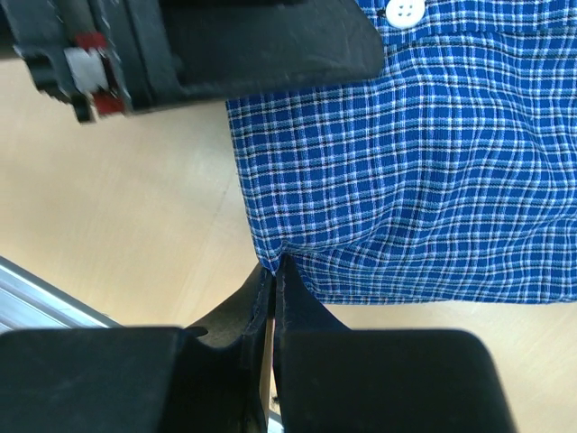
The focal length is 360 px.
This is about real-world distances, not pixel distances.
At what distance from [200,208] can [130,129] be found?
63 millimetres

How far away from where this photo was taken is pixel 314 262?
0.166m

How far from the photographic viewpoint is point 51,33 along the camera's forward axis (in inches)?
3.31

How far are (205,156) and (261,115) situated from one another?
7.5 centimetres

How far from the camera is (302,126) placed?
5.74 inches

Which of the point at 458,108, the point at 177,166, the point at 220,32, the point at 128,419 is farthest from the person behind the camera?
the point at 177,166

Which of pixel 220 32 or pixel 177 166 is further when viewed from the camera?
pixel 177 166

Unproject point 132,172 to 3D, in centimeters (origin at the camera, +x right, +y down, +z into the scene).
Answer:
(-9.6, -2.8, 21.8)

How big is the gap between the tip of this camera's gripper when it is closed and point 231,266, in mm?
81

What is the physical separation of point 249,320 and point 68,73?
0.073 meters

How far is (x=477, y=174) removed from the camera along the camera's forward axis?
0.518ft

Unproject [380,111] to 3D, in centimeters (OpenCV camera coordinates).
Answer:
(3.8, -4.5, 15.0)

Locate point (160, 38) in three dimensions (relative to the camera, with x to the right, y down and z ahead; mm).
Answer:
(-28, -39, 77)

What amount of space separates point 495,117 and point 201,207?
16.0cm

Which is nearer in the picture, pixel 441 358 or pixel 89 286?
pixel 441 358

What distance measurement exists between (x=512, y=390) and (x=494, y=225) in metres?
0.119

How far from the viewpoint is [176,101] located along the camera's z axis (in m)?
0.082

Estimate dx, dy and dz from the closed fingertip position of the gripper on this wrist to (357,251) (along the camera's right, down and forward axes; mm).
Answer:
(37, -4, 18)

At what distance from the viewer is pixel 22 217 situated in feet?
0.781

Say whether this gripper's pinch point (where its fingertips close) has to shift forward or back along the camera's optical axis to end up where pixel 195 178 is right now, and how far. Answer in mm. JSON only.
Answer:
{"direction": "forward", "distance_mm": 63}

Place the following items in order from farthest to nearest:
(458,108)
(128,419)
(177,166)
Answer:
1. (177,166)
2. (458,108)
3. (128,419)

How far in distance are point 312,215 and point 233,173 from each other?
77mm

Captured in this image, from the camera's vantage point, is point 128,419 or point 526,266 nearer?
point 128,419

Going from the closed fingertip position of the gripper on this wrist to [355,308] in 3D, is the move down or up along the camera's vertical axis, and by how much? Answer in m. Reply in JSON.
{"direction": "down", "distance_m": 0.035}

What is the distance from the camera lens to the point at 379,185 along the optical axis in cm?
15.3

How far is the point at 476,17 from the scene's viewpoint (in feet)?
0.498

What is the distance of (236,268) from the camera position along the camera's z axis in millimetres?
223
